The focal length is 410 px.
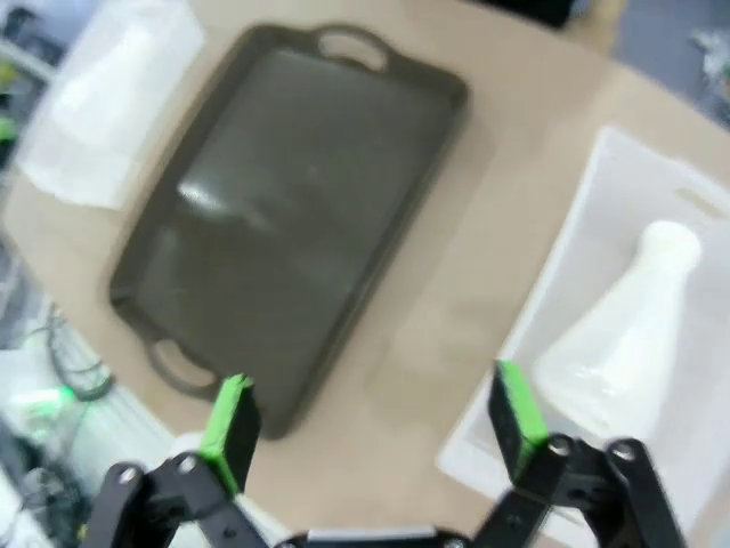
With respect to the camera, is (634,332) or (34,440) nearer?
(634,332)

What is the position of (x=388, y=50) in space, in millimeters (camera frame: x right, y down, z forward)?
(22, -230, 366)

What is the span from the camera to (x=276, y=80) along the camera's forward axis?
1.395 ft

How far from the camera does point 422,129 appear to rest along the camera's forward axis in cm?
37.8

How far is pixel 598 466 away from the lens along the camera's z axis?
87 millimetres

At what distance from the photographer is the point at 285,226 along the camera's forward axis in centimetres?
40.0

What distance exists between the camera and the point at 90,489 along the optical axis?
2.062ft

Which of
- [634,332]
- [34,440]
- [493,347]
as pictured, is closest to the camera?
[634,332]

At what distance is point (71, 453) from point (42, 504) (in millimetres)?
178

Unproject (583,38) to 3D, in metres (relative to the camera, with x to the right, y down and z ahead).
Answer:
(0.279, -0.314, 0.413)

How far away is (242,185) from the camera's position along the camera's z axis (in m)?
0.418

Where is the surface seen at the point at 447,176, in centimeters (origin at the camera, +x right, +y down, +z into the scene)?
(7.6, -9.9, 37.0)

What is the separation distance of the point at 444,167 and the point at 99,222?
0.450 metres

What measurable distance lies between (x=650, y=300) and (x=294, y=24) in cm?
48.4

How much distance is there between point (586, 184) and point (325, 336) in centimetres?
25.8

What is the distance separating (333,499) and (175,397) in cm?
20.8

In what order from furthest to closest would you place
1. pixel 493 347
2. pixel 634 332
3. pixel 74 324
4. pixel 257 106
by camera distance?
pixel 74 324 > pixel 257 106 > pixel 493 347 > pixel 634 332

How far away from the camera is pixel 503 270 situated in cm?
34.7

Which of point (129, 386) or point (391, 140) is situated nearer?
point (391, 140)

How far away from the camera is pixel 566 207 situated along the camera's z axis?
1.111ft

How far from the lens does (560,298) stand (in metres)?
0.330

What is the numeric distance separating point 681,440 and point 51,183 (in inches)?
30.23
